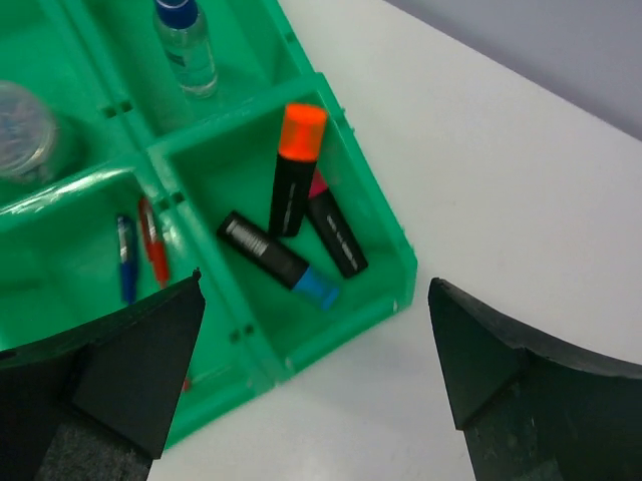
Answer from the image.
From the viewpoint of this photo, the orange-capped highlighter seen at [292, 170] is 27 centimeters away.
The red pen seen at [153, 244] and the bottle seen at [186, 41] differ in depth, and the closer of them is the bottle.
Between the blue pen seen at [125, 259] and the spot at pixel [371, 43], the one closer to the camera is the blue pen seen at [125, 259].
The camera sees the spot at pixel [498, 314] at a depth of 11 centimeters.
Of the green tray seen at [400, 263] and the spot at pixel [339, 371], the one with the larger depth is the spot at pixel [339, 371].
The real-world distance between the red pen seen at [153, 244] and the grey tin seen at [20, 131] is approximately 10 centimeters.
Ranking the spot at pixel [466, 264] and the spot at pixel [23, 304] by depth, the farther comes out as the spot at pixel [466, 264].
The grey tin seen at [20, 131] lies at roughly 24 centimeters from the camera.
